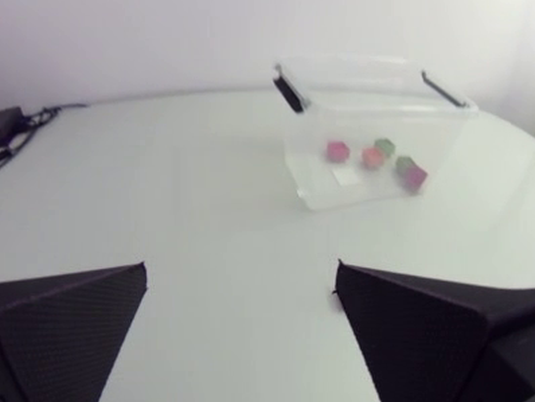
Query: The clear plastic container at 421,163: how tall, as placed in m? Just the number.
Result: 0.179
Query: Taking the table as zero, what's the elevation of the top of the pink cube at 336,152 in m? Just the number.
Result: 0.118
